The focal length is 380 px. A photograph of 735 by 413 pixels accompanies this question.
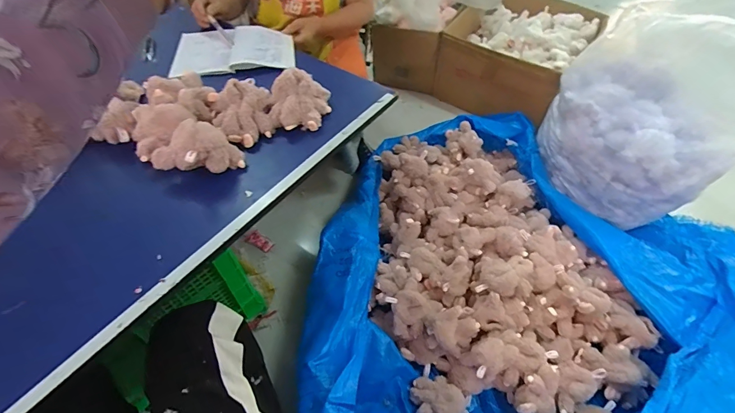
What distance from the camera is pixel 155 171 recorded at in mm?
612

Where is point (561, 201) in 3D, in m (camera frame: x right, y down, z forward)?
(0.556, -0.015, 1.078)

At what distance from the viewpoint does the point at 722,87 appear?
2.822 ft

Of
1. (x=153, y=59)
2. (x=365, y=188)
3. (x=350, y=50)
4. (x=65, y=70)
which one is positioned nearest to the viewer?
(x=65, y=70)

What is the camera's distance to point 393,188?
3.839 feet

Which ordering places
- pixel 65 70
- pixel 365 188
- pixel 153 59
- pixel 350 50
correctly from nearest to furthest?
pixel 65 70, pixel 153 59, pixel 350 50, pixel 365 188

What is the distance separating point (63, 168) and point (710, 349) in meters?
1.150

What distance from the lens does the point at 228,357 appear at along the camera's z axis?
0.552 m

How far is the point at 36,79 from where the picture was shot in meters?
0.240

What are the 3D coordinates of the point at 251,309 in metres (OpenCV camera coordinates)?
(-0.298, 0.265, 0.970)

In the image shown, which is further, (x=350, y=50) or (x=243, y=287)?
(x=350, y=50)

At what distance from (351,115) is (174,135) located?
0.307m

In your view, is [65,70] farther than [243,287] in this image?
No

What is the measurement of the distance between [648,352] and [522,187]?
1.621 feet

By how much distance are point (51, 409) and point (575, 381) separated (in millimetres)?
933

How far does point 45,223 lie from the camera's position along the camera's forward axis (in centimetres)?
52.6

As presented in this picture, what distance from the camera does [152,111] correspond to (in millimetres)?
602

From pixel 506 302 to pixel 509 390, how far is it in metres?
0.202

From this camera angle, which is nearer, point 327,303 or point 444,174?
point 327,303

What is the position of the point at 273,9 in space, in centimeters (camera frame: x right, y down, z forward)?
(-24.7, -51.9, 99.2)

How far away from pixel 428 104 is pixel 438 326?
3.270ft

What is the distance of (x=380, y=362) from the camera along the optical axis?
89.0 cm

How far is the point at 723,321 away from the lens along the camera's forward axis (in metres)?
0.885
